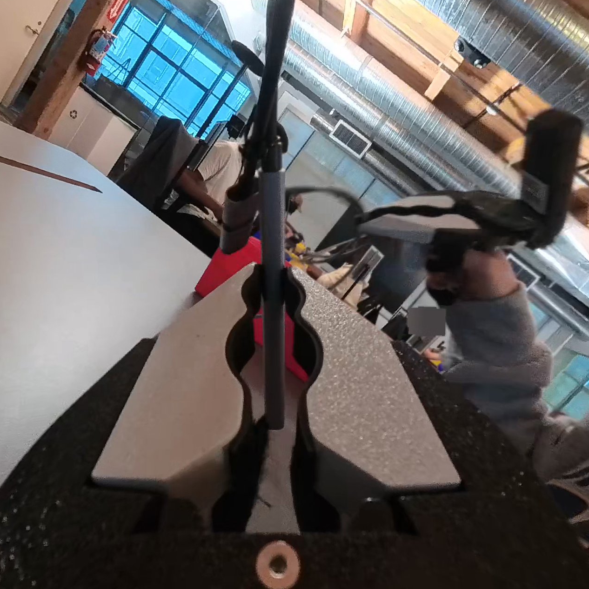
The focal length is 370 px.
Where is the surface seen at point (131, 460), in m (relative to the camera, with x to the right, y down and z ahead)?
(-0.029, 0.030, 0.064)

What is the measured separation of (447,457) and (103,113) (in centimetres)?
488.2

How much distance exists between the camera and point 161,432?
0.228 feet

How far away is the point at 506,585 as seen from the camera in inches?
1.92

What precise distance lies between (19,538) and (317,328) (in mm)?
72

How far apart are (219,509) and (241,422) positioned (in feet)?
0.488

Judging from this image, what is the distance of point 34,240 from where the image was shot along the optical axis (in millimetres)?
320

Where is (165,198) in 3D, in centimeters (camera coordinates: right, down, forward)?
(-73.0, -52.8, 207.0)

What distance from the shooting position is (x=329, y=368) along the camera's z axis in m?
0.087

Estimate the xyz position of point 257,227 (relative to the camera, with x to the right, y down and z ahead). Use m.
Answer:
(-0.042, -0.069, 0.392)

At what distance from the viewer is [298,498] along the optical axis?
0.248 metres

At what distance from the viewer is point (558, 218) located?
35.5cm

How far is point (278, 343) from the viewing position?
5.61 inches

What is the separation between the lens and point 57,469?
0.203ft

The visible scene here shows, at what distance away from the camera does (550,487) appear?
0.292 meters
